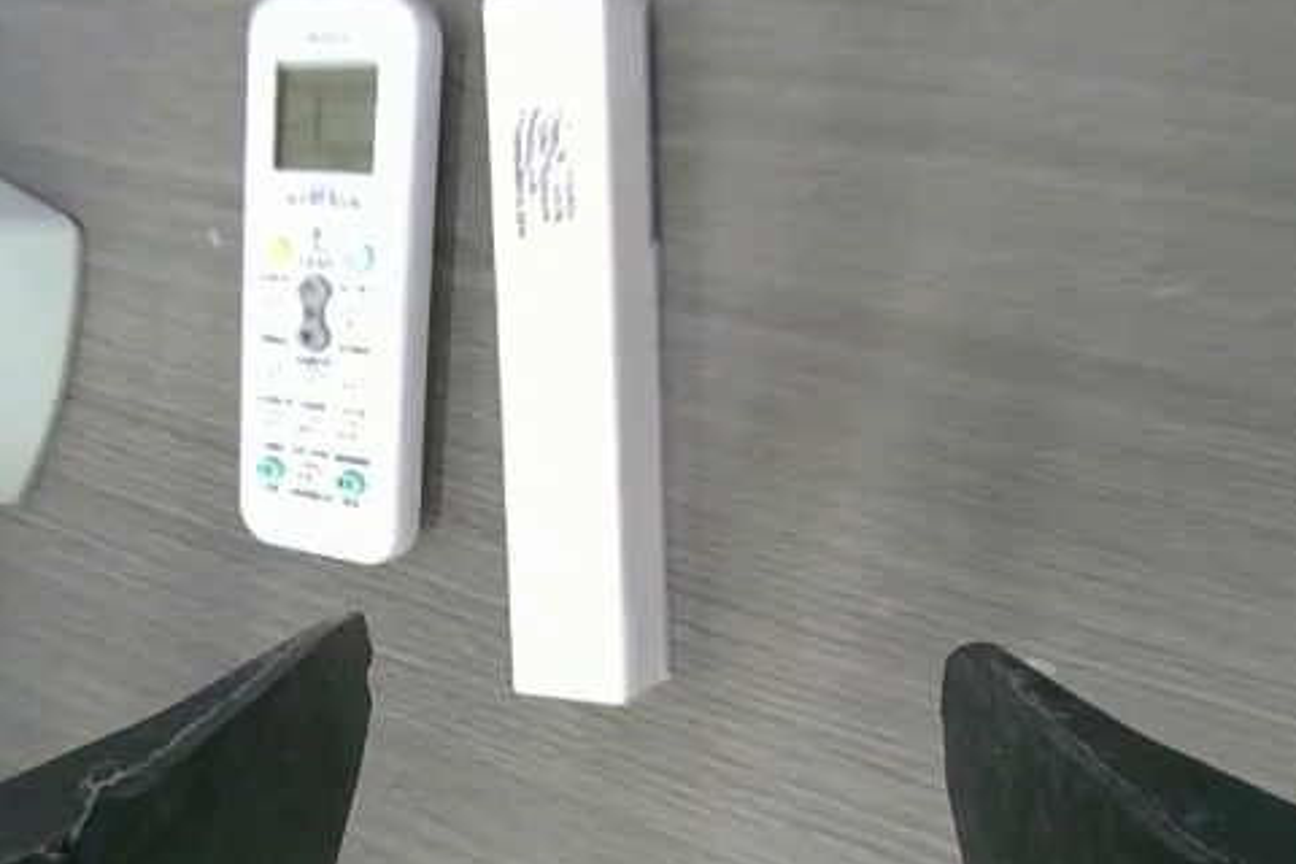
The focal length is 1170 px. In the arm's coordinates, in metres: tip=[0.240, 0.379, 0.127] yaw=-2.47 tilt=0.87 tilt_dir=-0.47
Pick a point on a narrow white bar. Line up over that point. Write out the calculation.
Narrow white bar: pixel (568, 22)
Spot straight below the gripper: (893, 560)
Gap right in the picture ≈ -0.061 m
Gap up in the picture ≈ 0.110 m
Picture right, in the arm's axes = (cos(yaw), sin(yaw)) = (cos(-2.47), sin(-2.47)) = (-0.783, -0.622)
Picture up, in the arm's axes = (-sin(yaw), cos(yaw)) = (0.622, -0.783)
Move = gap right × picture right + gap up × picture up = -0.061 × (-0.783, -0.622) + 0.110 × (0.622, -0.783) = (0.116, -0.048) m
Goal = tip + move = (0.240, 0.379) + (0.116, -0.048) = (0.356, 0.331) m
Distance to move = √(0.116² + (-0.048)²) = 0.126 m
Lined up already (within 0.02 m)? 0.126 ≥ 0.02, so no
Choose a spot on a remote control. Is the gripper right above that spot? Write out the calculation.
Remote control: pixel (344, 49)
Spot straight below the gripper: (893, 560)
Gap right in the picture ≈ -0.120 m
Gap up in the picture ≈ 0.112 m
Picture right, in the arm's axes = (cos(yaw), sin(yaw)) = (cos(-2.47), sin(-2.47)) = (-0.783, -0.622)
Picture up, in the arm's axes = (-sin(yaw), cos(yaw)) = (0.622, -0.783)
Move = gap right × picture right + gap up × picture up = -0.120 × (-0.783, -0.622) + 0.112 × (0.622, -0.783) = (0.164, -0.013) m
Goal = tip + move = (0.240, 0.379) + (0.164, -0.013) = (0.404, 0.366) m
Distance to move = √(0.164² + (-0.013)²) = 0.165 m
Lined up (within 0.02 m)? 0.165 ≥ 0.02, so no
